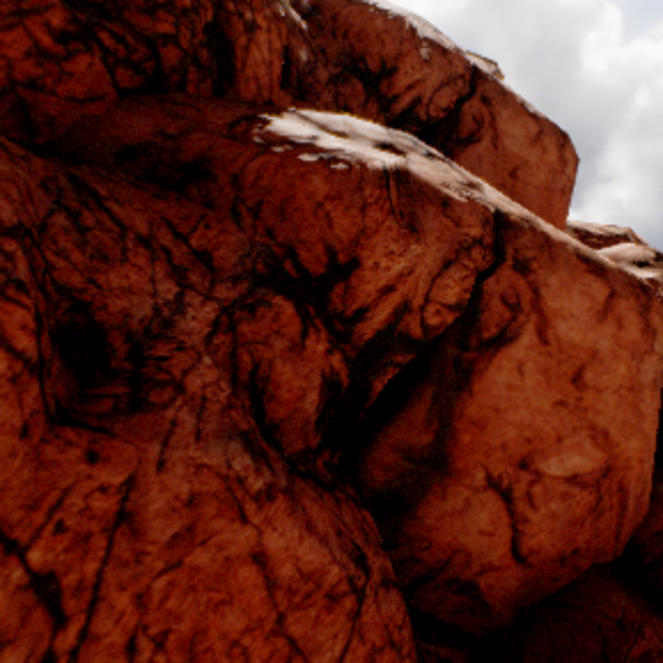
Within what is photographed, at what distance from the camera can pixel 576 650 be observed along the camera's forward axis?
1731 centimetres

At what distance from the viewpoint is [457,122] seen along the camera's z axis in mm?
32157

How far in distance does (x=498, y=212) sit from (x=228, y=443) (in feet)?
35.1

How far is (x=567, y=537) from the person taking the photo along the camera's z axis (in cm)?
1958

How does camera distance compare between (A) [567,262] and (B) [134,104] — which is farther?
(A) [567,262]

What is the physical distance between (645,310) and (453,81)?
14394 millimetres

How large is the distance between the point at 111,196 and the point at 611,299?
47.9 feet

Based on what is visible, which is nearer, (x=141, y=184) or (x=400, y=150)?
(x=141, y=184)

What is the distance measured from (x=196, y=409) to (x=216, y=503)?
5.15ft

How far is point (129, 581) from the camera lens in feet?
35.3

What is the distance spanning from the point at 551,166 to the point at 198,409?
27424 millimetres

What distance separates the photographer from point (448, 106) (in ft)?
101

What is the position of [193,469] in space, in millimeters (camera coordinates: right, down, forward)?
(-1951, 2052, 11891)

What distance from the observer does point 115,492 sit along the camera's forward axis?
35.8ft

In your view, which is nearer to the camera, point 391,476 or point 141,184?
point 141,184

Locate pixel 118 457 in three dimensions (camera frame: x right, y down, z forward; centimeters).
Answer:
(-280, 171, 1103)

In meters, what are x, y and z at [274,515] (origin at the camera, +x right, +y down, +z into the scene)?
(-0.82, 2.99, 12.68)

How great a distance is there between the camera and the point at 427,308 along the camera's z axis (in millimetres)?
17118

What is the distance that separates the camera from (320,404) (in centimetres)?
1520

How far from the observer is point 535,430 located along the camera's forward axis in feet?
63.1

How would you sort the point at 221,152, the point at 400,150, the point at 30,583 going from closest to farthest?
the point at 30,583, the point at 221,152, the point at 400,150

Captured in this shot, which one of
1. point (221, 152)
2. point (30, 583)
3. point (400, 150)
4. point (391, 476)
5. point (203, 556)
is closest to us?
point (30, 583)

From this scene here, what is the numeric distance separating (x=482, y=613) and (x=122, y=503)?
1154cm
